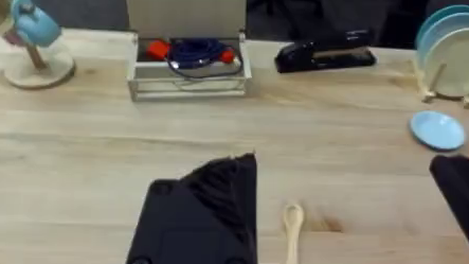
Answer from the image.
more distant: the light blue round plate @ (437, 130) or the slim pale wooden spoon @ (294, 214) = The light blue round plate.
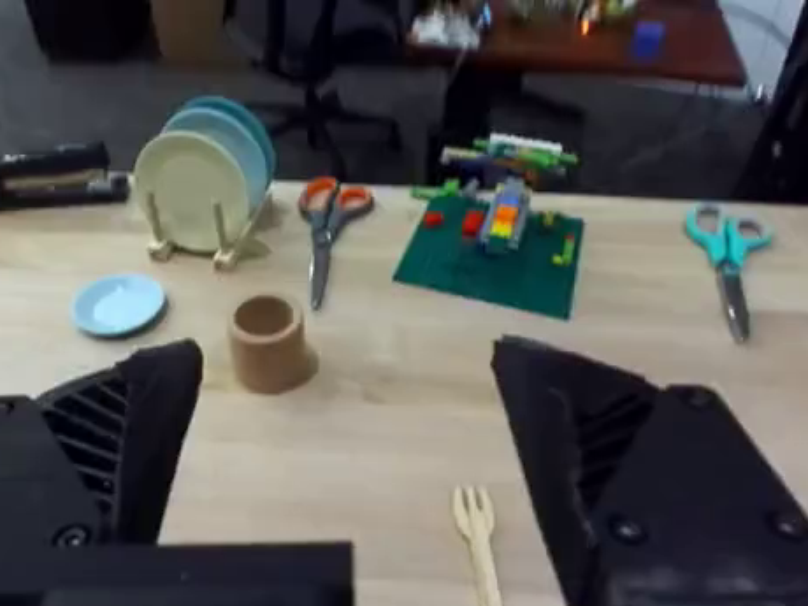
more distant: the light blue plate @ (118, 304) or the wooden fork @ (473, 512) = The light blue plate.
